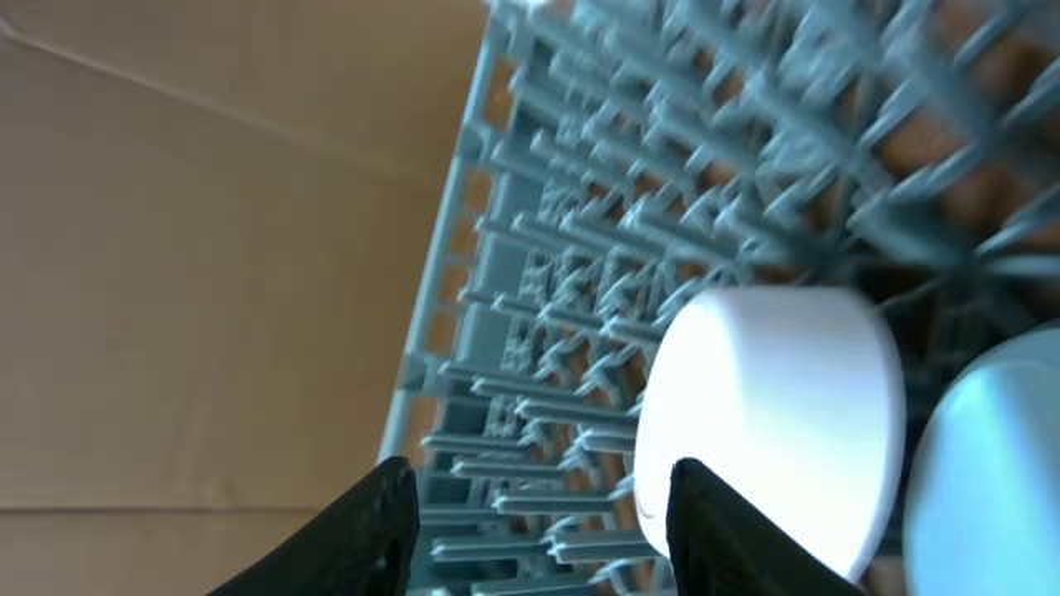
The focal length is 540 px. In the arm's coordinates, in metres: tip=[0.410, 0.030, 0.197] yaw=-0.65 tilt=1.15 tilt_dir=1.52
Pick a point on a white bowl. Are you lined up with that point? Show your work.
White bowl: pixel (770, 406)
Where the gripper would land, going straight down: (793, 503)
Gap right in the image ≈ 0.001 m
Gap up in the image ≈ 0.027 m
Image right, in the arm's axes = (cos(yaw), sin(yaw)) = (cos(-0.65), sin(-0.65)) = (0.796, -0.605)
Image up, in the arm's axes = (-sin(yaw), cos(yaw)) = (0.605, 0.796)
Move = gap right × image right + gap up × image up = 0.001 × (0.796, -0.605) + 0.027 × (0.605, 0.796) = (0.017, 0.021) m
New position = tip + move = (0.410, 0.030) + (0.017, 0.021) = (0.427, 0.051) m
Distance to move = √(0.017² + 0.021²) = 0.027 m
Lined up (within 0.02 m)? 0.027 ≥ 0.02, so no
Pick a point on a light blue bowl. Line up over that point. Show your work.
Light blue bowl: pixel (994, 447)
Where the gripper would land, going straight down: (793, 503)
Gap right in the image ≈ 0.046 m
Gap up in the image ≈ 0.012 m
Image right, in the arm's axes = (cos(yaw), sin(yaw)) = (cos(-0.65), sin(-0.65)) = (0.796, -0.605)
Image up, in the arm's axes = (-sin(yaw), cos(yaw)) = (0.605, 0.796)
Move = gap right × image right + gap up × image up = 0.046 × (0.796, -0.605) + 0.012 × (0.605, 0.796) = (0.044, -0.018) m
New position = tip + move = (0.410, 0.030) + (0.044, -0.018) = (0.454, 0.012) m
Distance to move = √(0.044² + (-0.018)²) = 0.048 m
Lined up before the move (within 0.02 m)? 0.048 ≥ 0.02, so no
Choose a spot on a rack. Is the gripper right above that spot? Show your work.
Rack: pixel (664, 197)
Where the gripper would land, going straight down: (793, 503)
Gap right in the image ≈ -0.099 m
Gap up in the image ≈ 0.191 m
Image right, in the arm's axes = (cos(yaw), sin(yaw)) = (cos(-0.65), sin(-0.65)) = (0.796, -0.605)
Image up, in the arm's axes = (-sin(yaw), cos(yaw)) = (0.605, 0.796)
Move = gap right × image right + gap up × image up = -0.099 × (0.796, -0.605) + 0.191 × (0.605, 0.796) = (0.037, 0.212) m
New position = tip + move = (0.410, 0.030) + (0.037, 0.212) = (0.447, 0.242) m
Distance to move = √(0.037² + 0.212²) = 0.215 m
Lined up (within 0.02 m)? 0.215 ≥ 0.02, so no
